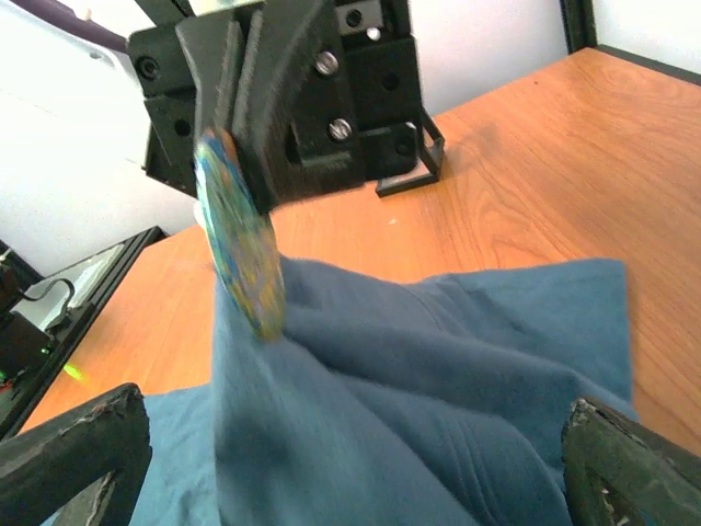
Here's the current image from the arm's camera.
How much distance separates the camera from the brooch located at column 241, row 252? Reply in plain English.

The z-distance from the camera to the brooch located at column 241, row 252 is 3.1 in.

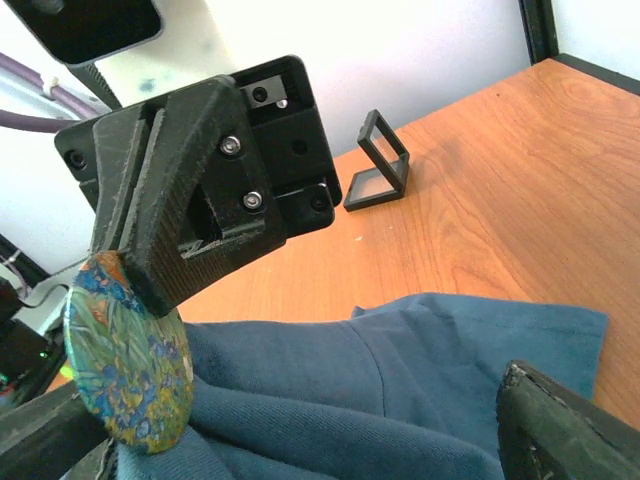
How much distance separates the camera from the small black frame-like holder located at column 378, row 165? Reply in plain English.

The z-distance from the camera to the small black frame-like holder located at column 378, row 165 is 15.6 in.

